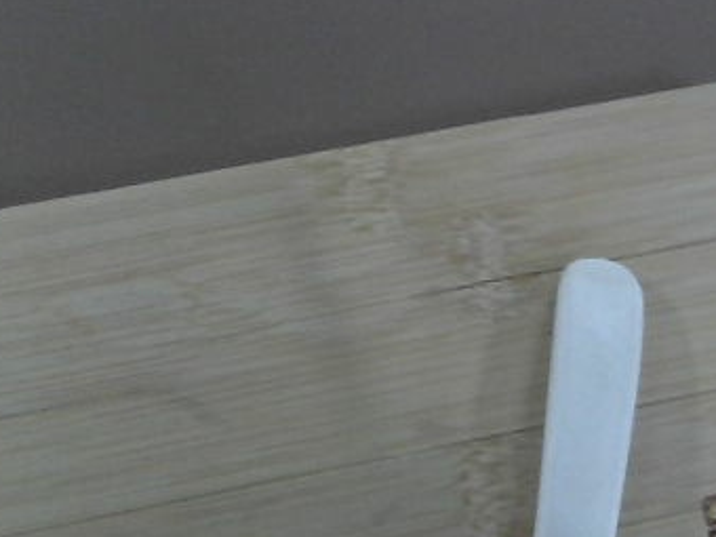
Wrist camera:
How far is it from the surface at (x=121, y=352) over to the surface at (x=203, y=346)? Roughly 0.016 metres in a straight line.
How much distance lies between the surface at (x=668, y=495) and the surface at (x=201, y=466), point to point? Estimated: 0.094 metres.
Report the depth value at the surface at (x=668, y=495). Maybe 0.197 metres.
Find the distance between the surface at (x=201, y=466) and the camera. That's 0.203 metres.
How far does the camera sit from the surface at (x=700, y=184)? Its depth is about 0.202 metres.
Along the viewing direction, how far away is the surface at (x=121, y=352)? Looks like 0.205 metres.
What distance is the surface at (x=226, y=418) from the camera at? I'd estimate 0.203 metres.
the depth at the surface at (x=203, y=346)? Close to 0.205 metres.
